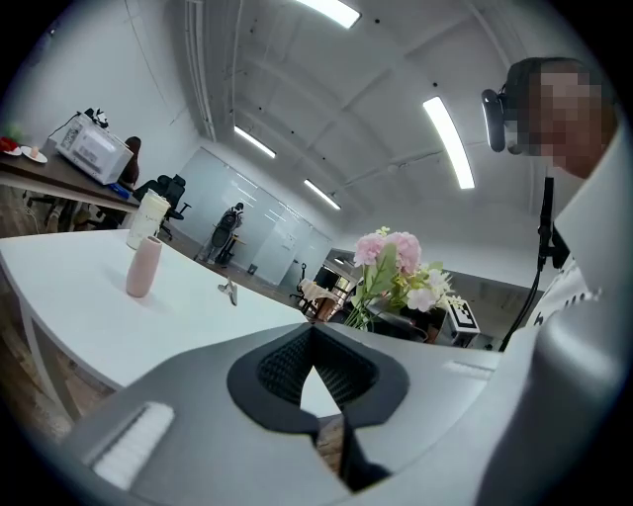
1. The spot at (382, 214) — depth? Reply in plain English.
From the lens, the spot at (382, 214) is about 4.26 m away.
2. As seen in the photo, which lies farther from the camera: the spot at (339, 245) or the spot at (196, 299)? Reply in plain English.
Between the spot at (339, 245) and the spot at (196, 299), the more distant from the lens is the spot at (339, 245).
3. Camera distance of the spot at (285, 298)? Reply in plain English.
The camera is separated from the spot at (285, 298) by 3.93 m.
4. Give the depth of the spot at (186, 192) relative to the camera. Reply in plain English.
Looking through the camera, the spot at (186, 192) is about 3.20 m away.
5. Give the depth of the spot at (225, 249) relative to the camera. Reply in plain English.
Relative to the camera, the spot at (225, 249) sits at a depth of 3.40 m.
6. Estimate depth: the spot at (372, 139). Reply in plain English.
In this image, the depth of the spot at (372, 139) is roughly 2.46 m.
